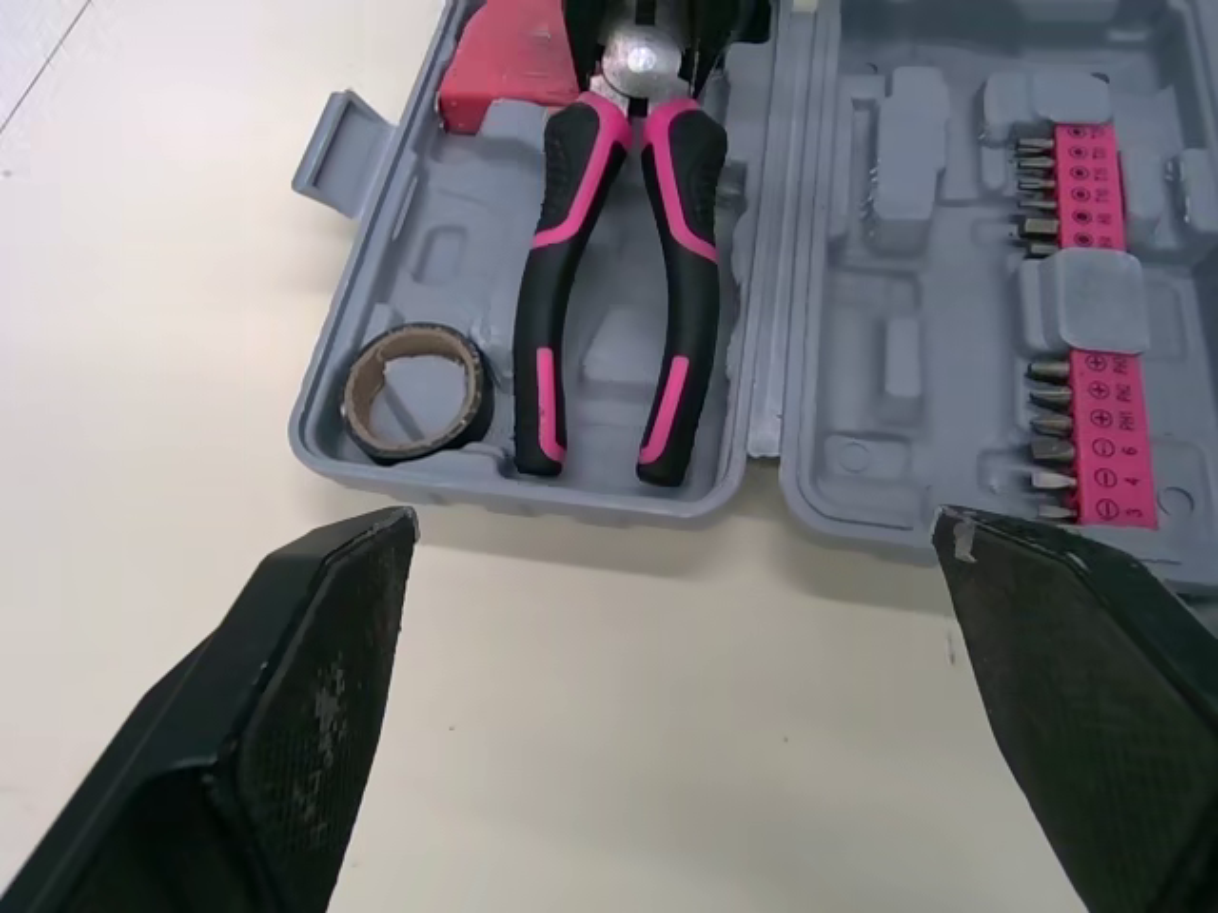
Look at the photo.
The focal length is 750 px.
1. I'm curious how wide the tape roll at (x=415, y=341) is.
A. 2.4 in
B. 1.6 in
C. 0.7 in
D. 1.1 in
B. 1.6 in
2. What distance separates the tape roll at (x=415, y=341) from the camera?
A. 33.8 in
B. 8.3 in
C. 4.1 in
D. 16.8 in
B. 8.3 in
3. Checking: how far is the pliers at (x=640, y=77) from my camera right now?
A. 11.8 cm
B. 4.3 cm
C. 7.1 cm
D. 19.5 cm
D. 19.5 cm
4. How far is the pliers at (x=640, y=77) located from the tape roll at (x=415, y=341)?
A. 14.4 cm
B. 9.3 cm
B. 9.3 cm
